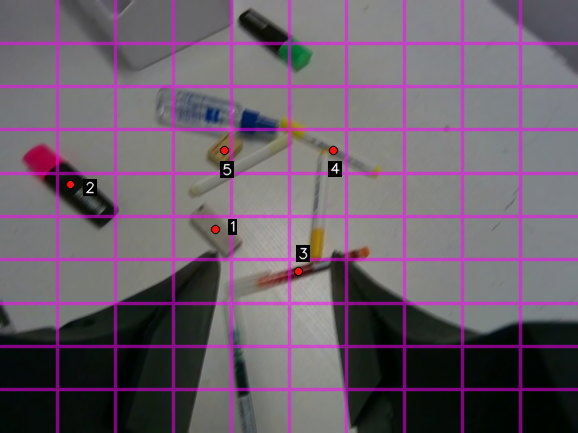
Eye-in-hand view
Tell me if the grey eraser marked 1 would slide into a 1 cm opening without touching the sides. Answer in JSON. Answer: {"value": false}
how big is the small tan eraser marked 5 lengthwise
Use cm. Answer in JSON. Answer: {"value_cm": 3.8}
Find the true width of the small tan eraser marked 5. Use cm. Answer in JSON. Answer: {"value_cm": 2.4}
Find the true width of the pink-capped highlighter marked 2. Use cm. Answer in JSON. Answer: {"value_cm": 2.8}
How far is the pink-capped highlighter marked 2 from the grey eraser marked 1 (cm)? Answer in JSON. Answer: {"value_cm": 14.5}
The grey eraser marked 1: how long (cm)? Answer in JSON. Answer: {"value_cm": 5.5}
